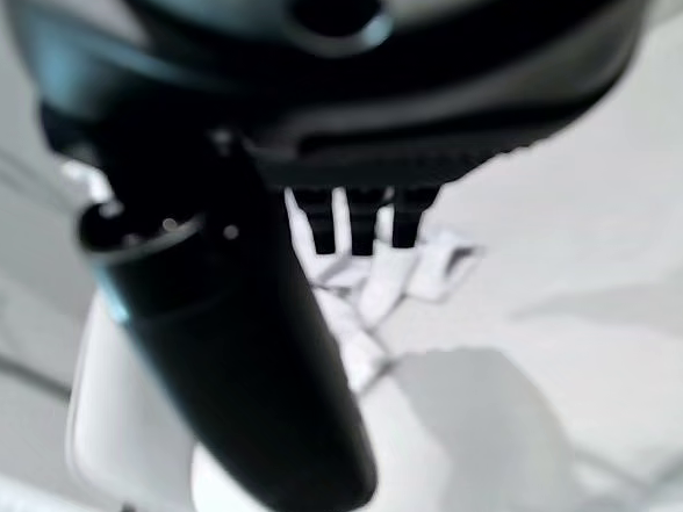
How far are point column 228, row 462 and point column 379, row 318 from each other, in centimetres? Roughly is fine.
Approximately 28 centimetres

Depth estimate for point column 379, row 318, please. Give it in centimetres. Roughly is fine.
Approximately 34 centimetres

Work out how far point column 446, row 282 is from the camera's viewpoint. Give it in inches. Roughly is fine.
Approximately 10 inches

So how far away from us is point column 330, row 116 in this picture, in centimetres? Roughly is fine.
Approximately 5 centimetres

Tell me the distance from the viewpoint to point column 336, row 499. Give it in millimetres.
Approximately 75 millimetres

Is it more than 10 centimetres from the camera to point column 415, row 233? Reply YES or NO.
YES

